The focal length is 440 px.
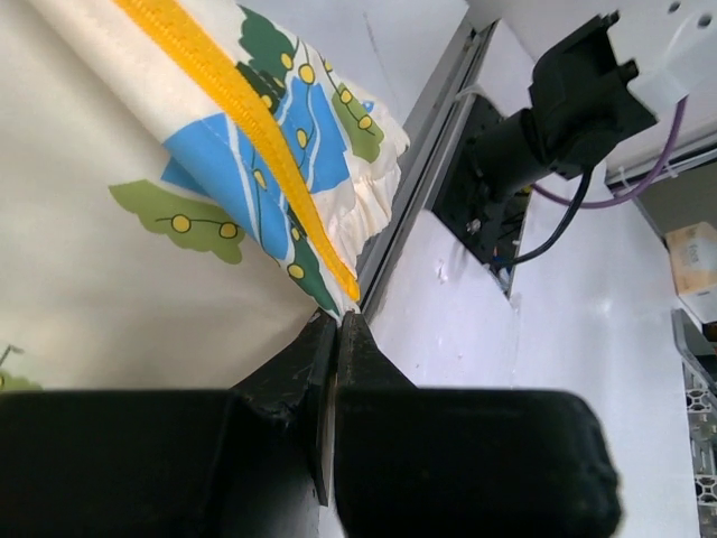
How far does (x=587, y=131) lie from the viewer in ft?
1.01

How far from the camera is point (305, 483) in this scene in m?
0.07

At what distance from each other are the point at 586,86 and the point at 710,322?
662 mm

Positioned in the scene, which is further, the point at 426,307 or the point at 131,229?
the point at 426,307

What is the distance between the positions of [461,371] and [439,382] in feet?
0.09

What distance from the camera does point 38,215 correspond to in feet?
0.42

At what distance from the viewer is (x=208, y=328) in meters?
0.15

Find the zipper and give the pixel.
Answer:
(241,101)

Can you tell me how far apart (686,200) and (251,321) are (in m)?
0.84

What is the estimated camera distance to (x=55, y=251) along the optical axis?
0.13 m

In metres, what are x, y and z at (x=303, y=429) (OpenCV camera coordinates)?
(-0.008, 0.023, 0.066)

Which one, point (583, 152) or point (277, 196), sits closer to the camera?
point (277, 196)

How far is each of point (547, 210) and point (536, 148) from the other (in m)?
0.16

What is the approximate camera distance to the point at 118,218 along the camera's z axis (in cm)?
13.3

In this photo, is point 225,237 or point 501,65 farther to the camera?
point 501,65

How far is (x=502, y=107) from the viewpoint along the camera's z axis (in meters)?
0.50

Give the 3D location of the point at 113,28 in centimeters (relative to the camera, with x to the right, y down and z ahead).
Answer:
(-6.9, -6.8, 12.2)

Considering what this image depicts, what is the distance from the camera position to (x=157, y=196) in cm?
13.4
